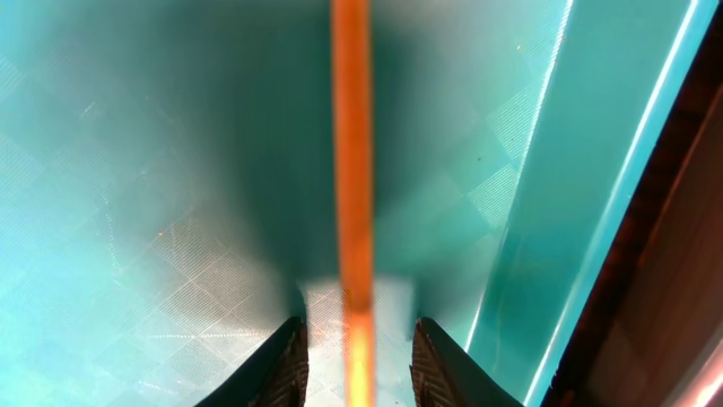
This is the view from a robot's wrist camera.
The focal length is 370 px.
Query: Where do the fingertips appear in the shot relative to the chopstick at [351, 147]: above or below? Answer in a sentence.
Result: The fingertips appear below the chopstick at [351, 147] in the shot.
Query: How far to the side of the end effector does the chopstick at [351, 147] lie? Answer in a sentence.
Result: Compared with the fingertips, the chopstick at [351, 147] sits off to the side by 1 mm left.
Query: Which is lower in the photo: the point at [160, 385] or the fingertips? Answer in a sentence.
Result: In the photo, the point at [160, 385] appears lower than the fingertips.
